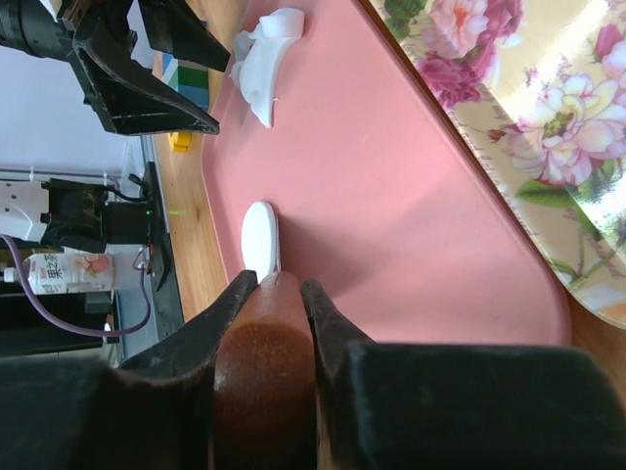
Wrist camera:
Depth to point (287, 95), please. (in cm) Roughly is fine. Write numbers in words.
Twenty-eight centimetres.
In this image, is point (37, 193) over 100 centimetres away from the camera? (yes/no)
No.
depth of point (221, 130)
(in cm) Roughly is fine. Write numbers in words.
Thirty-nine centimetres.
